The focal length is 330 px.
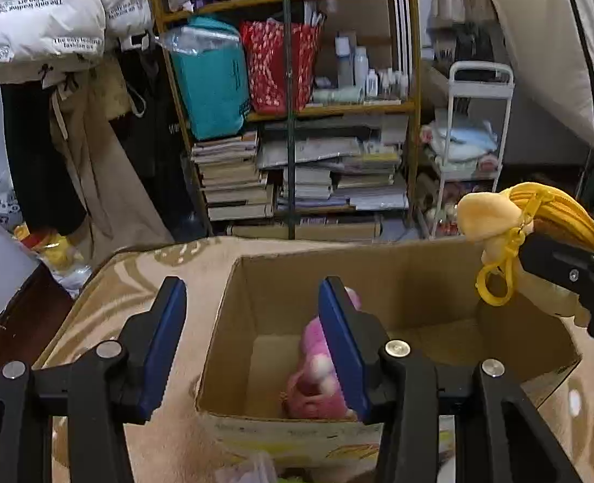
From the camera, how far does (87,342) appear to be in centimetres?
34.6

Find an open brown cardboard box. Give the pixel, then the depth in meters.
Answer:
[393, 296], 0.296 meters

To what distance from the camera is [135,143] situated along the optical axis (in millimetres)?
932

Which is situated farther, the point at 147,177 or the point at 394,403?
the point at 147,177

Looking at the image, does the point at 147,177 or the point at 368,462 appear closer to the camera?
the point at 368,462

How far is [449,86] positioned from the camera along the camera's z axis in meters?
0.675

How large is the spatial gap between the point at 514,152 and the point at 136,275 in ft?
4.840

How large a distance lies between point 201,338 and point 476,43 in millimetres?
824

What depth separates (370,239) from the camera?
1106 mm

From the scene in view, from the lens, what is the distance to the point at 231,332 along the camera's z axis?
24.4 cm

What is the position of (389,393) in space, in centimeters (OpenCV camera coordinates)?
(2.3, 3.6, 7.2)

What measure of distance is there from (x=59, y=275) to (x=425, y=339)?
1079 mm

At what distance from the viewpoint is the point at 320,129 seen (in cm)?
97.3

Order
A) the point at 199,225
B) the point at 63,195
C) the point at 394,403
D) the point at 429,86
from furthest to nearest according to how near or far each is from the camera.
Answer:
the point at 199,225 → the point at 429,86 → the point at 63,195 → the point at 394,403

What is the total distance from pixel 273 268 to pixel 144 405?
0.217 meters

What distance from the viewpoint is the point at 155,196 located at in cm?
107.9

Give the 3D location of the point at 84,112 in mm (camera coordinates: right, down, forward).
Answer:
(-568, -338, 720)

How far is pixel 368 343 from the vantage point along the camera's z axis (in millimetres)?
85
